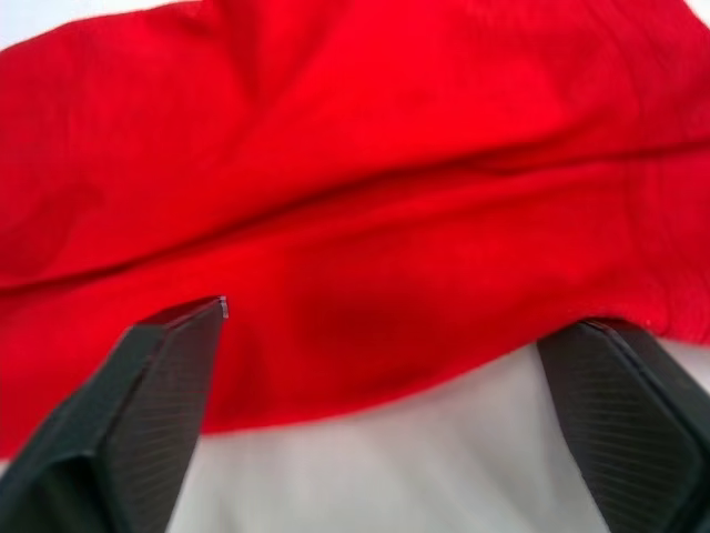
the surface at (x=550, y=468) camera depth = 9.0 centimeters
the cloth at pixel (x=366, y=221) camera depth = 10.7 centimeters
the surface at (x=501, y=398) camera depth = 9.4 centimeters
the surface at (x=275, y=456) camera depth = 10.0 centimeters
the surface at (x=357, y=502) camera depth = 9.5 centimeters
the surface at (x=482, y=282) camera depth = 9.7 centimeters
